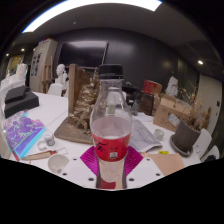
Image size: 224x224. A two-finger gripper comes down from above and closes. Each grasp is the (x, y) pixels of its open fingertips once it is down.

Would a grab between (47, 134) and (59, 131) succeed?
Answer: No

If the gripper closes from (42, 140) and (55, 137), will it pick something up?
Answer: Yes

